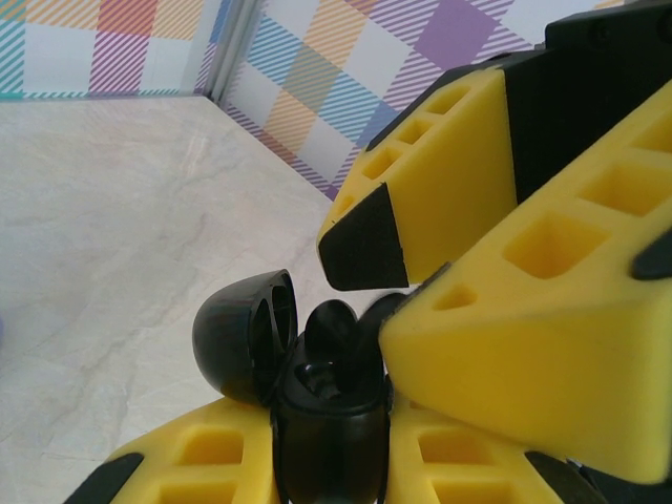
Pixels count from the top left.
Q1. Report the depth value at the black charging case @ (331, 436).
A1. Roughly 2.6 in

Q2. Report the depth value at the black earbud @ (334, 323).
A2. Roughly 3.4 in

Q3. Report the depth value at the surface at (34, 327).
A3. Roughly 12.2 in

